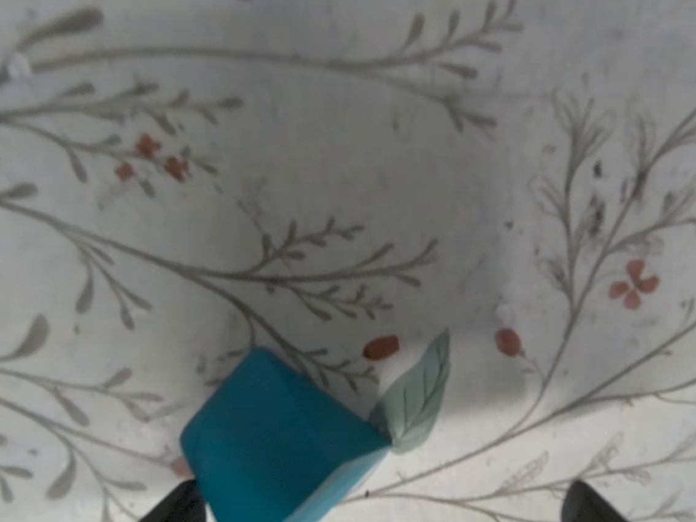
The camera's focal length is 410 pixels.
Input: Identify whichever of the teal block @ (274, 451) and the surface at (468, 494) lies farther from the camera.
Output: Farther: the surface at (468, 494)
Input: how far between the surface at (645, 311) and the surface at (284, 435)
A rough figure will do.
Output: ~0.09 m
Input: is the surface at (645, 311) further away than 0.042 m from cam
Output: yep
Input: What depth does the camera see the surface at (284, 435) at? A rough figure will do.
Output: It's roughly 0.09 m from the lens.
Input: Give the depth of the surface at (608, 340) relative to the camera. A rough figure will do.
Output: About 0.10 m from the camera.
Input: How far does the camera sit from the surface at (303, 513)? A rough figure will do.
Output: Maybe 0.09 m.
